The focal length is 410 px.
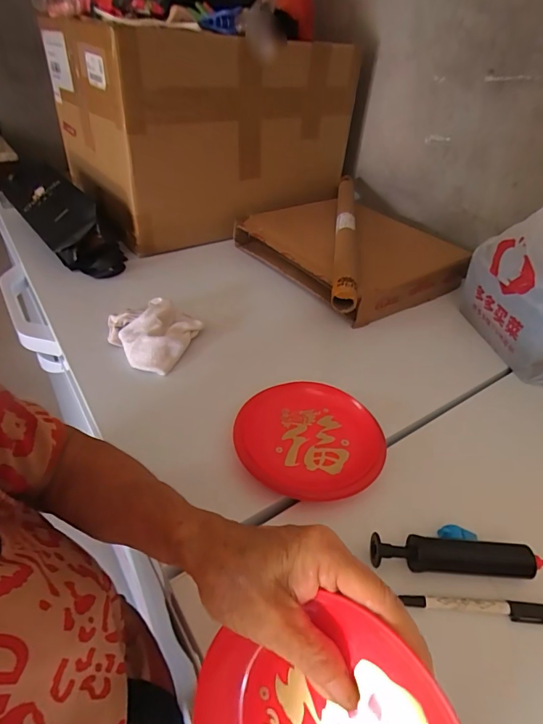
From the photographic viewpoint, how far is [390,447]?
482mm

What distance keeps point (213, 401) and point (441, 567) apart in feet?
1.343

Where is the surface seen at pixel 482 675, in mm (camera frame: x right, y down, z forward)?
(162, 241, 321)

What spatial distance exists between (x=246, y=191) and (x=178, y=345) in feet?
1.534

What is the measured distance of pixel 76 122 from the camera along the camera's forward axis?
82.3 cm

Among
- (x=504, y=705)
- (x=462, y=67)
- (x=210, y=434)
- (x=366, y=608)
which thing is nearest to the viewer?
(x=366, y=608)

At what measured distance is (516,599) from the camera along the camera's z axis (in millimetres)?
349

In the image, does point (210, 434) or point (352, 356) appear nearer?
point (352, 356)

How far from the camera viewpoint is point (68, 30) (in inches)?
28.16

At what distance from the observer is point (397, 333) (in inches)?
26.57

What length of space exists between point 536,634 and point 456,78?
0.952m

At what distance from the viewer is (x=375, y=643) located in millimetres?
201

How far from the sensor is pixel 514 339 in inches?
23.24

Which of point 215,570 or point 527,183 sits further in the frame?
point 527,183

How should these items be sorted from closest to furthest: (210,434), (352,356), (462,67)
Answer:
1. (352,356)
2. (210,434)
3. (462,67)

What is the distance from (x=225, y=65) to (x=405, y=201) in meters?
0.525

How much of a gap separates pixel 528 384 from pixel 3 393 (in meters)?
0.633

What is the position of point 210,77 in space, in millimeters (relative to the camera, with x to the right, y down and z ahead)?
(-107, -496, 706)

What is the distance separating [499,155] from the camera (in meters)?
0.794

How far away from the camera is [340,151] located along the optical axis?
958 mm

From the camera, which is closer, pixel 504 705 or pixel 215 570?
pixel 215 570

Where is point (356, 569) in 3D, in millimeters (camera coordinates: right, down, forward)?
(43, 105, 209)

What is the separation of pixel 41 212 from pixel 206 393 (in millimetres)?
484
